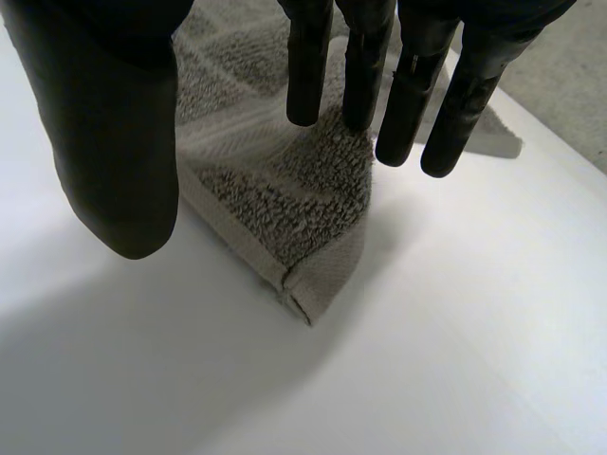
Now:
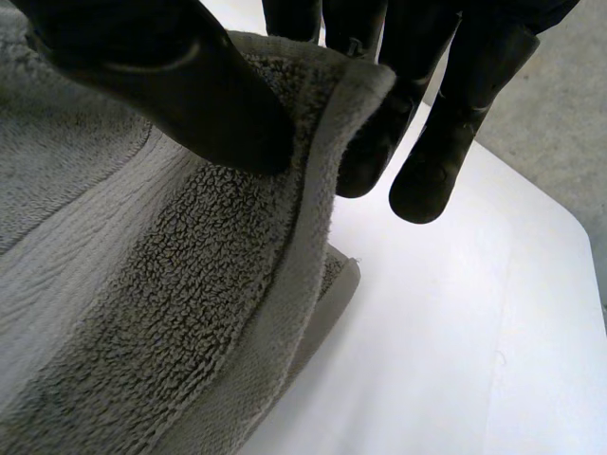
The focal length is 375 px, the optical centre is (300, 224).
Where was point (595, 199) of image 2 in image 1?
out of view
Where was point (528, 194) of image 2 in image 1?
out of view
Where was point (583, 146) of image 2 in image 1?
out of view
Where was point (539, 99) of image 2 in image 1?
out of view
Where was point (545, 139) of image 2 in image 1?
out of view
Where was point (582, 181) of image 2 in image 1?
out of view
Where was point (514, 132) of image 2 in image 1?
out of view
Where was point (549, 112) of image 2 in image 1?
out of view
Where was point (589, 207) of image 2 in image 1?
out of view
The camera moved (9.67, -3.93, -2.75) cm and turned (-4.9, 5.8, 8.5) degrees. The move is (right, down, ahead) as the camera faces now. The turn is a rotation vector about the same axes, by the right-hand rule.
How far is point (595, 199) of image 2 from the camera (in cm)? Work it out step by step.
Match in image 1: out of view, so can't triangulate
Estimated depth: about 55.6 cm
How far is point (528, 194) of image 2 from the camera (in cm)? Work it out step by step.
Match in image 1: out of view, so can't triangulate
Estimated depth: about 54.8 cm
